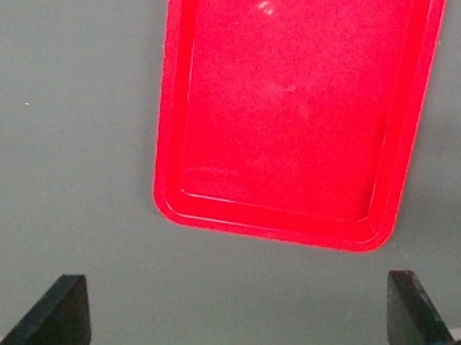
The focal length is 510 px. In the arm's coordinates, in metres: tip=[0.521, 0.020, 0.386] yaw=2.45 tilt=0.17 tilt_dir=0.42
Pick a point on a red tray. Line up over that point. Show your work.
Red tray: at (301, 81)
Where the gripper would land: (289, 84)
Offset right in the picture ≈ 0.012 m
Offset up in the picture ≈ 0.004 m
Picture right, in the arm's axes = (cos(yaw), sin(yaw)) = (cos(2.45), sin(2.45)) = (-0.770, 0.638)
Picture up, in the arm's axes = (-sin(yaw), cos(yaw)) = (-0.638, -0.770)
Move = offset right × picture right + offset up × picture up = 0.012 × (-0.770, 0.638) + 0.004 × (-0.638, -0.770) = (-0.012, 0.005) m
Target = tip + move = (0.521, 0.020) + (-0.012, 0.005) = (0.509, 0.025) m
Length of the move = √((-0.012)² + 0.005²) = 0.013 m
Lined up before moving (within 0.02 m)? 0.013 < 0.02, so yes
